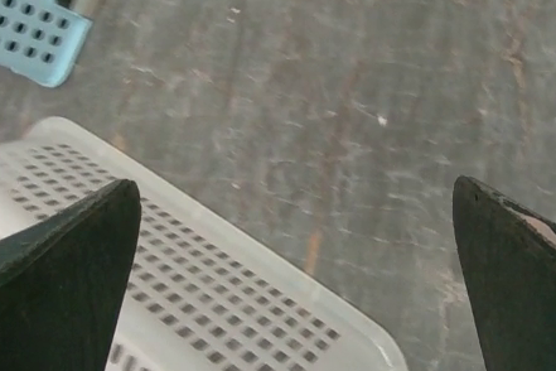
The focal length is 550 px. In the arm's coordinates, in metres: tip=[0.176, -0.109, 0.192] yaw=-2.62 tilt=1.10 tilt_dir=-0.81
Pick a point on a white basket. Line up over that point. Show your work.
White basket: at (198, 304)
Going straight down, the gripper lands at: (428, 199)
Error right in the picture ~ -0.110 m
Error up in the picture ~ -0.055 m
Picture right, in the arm's axes = (cos(yaw), sin(yaw)) = (cos(-2.62), sin(-2.62)) = (-0.867, -0.498)
Picture up, in the arm's axes = (-sin(yaw), cos(yaw)) = (0.498, -0.867)
Move = error right * picture right + error up * picture up = -0.110 * (-0.867, -0.498) + (-0.055) * (0.498, -0.867) = (0.068, 0.102) m
Target = tip + move = (0.176, -0.109) + (0.068, 0.102) = (0.244, -0.007) m
Distance to move = sqrt(0.068**2 + 0.102**2) = 0.123 m
Lined up before the move (within 0.02 m)? 0.123 >= 0.02, so no
